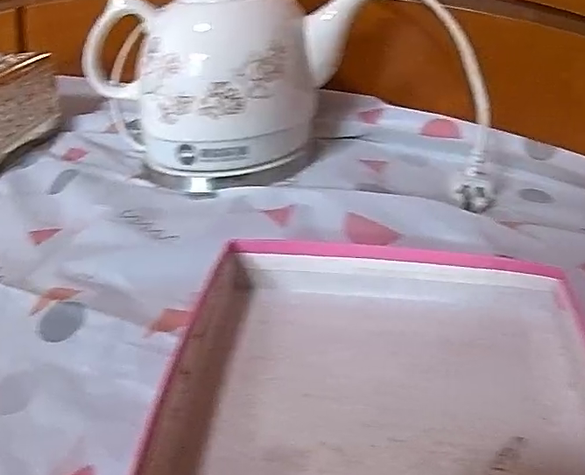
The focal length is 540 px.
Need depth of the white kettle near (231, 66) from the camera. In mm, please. about 383 mm
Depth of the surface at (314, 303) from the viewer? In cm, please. about 29.3 cm
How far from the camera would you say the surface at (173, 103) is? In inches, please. about 15.6 in
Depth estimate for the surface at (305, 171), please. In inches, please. about 17.9 in
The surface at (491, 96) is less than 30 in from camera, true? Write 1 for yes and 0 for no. 1
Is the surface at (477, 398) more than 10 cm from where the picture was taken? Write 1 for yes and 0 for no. 1
